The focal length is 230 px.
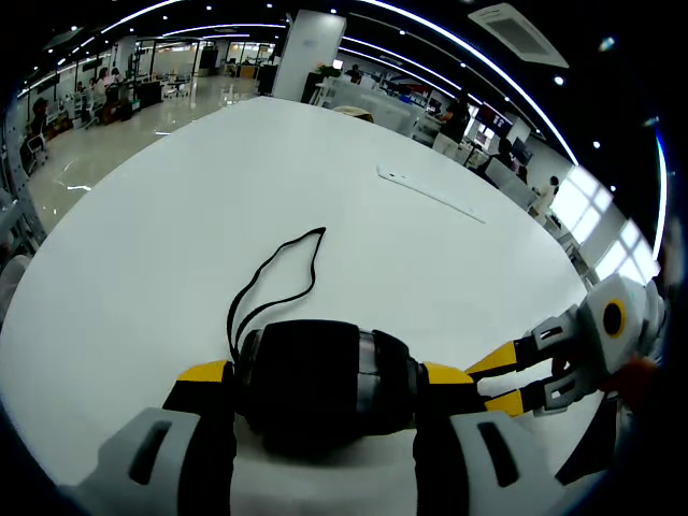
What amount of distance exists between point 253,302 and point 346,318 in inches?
2.97

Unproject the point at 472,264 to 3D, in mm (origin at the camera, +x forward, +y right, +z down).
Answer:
(305, 212, 4)

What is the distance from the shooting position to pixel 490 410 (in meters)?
0.11

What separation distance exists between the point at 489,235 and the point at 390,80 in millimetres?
5641

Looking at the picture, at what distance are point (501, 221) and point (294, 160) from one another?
1.999ft

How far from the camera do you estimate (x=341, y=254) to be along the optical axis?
229 mm

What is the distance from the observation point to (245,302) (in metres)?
0.16

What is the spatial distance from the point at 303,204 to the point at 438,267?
185mm

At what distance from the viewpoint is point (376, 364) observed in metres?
0.08

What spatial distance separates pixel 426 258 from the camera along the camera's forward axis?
0.896ft

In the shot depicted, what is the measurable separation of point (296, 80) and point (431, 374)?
520.1 cm

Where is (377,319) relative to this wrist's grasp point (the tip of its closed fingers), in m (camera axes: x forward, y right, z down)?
(0.074, 0.034, -0.009)

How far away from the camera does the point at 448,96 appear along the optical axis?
12.524 ft

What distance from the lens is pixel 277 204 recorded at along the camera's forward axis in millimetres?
251

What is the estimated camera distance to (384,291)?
213 mm

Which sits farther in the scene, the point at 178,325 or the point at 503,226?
the point at 503,226

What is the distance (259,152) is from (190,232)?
21.7 centimetres

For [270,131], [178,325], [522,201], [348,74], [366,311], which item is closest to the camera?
[178,325]

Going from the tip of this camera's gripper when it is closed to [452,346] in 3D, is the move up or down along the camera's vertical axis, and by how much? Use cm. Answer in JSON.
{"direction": "down", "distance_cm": 2.5}

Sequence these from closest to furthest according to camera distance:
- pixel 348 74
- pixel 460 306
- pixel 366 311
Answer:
pixel 366 311
pixel 460 306
pixel 348 74

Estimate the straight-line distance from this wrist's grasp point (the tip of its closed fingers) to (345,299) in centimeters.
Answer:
8.3

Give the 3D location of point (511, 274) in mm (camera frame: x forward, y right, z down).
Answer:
(342, 341, 24)

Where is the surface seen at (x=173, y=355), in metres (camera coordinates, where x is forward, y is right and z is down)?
(0.115, -0.108, 0.063)

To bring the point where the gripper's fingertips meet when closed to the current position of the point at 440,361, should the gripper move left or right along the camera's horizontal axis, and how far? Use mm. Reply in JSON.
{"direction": "right", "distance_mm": 93}

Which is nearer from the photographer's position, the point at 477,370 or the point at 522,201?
the point at 477,370

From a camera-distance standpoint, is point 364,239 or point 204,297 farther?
point 364,239

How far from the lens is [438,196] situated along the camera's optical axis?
0.45 m
